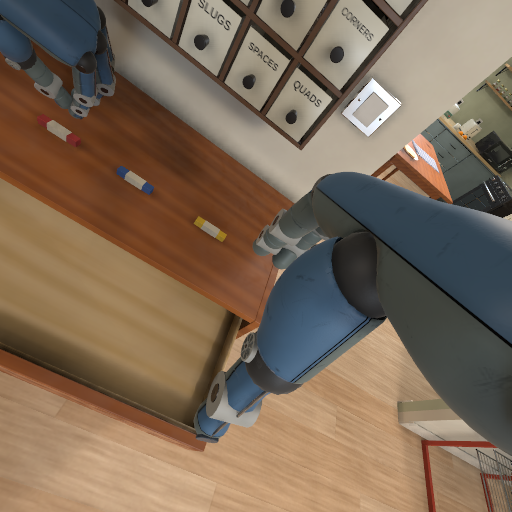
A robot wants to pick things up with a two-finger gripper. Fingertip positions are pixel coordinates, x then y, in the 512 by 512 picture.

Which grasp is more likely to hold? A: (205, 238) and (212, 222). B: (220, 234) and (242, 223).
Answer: A

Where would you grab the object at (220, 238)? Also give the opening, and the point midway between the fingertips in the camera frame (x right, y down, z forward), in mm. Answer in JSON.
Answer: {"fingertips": [[196, 235], [220, 225]], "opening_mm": 68, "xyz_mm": [-98, -54, 567]}

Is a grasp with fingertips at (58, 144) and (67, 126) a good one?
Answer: Yes

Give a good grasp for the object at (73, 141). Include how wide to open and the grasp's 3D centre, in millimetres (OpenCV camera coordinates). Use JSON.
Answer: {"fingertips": [[34, 116], [82, 148]], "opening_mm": 89, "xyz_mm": [-357, -224, 493]}

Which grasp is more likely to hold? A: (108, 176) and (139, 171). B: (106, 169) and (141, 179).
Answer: A

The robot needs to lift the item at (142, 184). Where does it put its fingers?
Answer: [[116, 184], [153, 181]]

